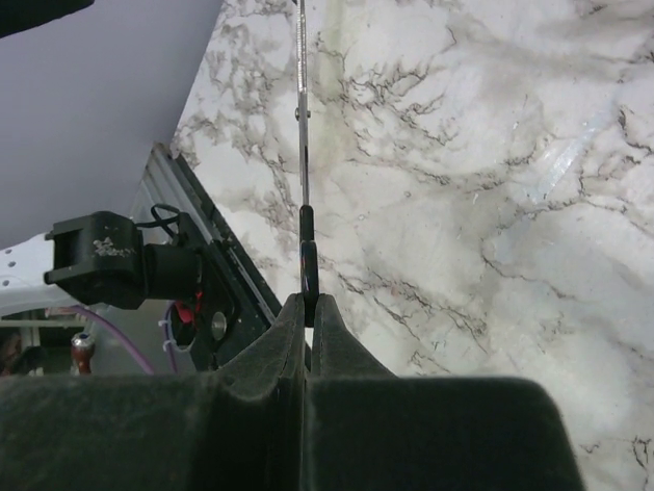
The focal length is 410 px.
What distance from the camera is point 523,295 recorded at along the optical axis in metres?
0.220

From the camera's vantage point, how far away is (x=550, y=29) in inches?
8.92

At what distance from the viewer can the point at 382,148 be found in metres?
0.309

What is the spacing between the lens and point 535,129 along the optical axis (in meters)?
0.226

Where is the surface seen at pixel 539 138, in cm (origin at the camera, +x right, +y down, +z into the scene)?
(11.8, -5.9, 22.4)

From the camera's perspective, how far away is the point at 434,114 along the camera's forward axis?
277mm

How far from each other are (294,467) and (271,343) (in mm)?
29

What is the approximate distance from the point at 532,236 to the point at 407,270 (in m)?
0.085

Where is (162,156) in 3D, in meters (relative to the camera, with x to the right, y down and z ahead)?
(-0.259, -0.140, 0.644)

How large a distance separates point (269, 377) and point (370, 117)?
0.279 meters

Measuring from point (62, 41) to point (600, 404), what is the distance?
679 millimetres

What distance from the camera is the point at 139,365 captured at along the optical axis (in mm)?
601

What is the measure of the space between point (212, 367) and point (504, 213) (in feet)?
1.114

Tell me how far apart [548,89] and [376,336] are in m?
0.187

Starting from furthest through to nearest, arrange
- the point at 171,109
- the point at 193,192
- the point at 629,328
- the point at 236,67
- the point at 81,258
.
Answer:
1. the point at 171,109
2. the point at 193,192
3. the point at 236,67
4. the point at 81,258
5. the point at 629,328

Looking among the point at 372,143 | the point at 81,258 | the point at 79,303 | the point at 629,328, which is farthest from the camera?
the point at 79,303

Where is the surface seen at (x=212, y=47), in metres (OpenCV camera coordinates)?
(-0.156, -0.270, 0.557)

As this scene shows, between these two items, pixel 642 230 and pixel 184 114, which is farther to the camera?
pixel 184 114

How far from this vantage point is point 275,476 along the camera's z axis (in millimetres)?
66

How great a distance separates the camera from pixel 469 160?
254 mm

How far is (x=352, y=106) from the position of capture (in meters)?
0.338

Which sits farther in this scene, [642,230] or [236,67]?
[236,67]
